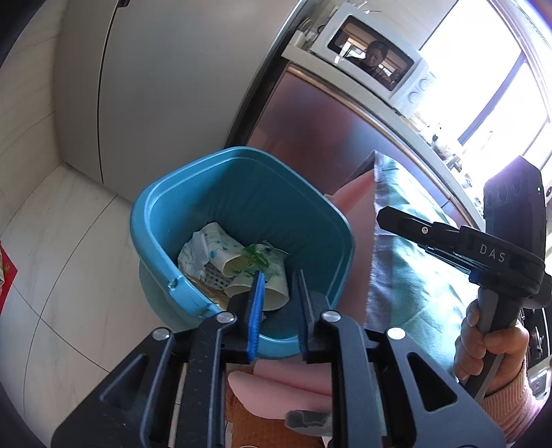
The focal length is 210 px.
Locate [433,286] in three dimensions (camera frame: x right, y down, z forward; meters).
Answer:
(0.163, 0.067, 0.173)

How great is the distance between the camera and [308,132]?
561 mm

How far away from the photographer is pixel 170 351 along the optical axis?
0.194ft

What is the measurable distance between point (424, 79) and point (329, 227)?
29.09 inches

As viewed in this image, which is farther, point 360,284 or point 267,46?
point 267,46

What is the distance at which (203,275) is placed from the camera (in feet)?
0.898

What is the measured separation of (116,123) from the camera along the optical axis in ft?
1.584

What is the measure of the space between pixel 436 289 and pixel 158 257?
25.6 centimetres

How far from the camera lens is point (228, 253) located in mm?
278

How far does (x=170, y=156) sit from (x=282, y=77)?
39.8 centimetres

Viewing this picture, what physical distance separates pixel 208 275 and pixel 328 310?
0.230m

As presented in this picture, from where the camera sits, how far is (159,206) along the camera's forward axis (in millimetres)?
172

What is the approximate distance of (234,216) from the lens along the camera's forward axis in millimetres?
302

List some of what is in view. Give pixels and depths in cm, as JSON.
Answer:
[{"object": "blue bin", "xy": [165, 220], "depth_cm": 19.9}, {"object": "teal cloth", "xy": [407, 275], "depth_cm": 16.2}, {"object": "crumpled wrapper", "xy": [203, 248], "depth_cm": 27.4}]

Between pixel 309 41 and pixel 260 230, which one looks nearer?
pixel 260 230

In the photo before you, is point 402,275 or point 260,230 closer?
point 402,275

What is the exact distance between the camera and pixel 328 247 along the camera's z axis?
0.257 metres

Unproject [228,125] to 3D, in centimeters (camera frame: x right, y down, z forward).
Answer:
(-12.5, -24.6, 48.5)
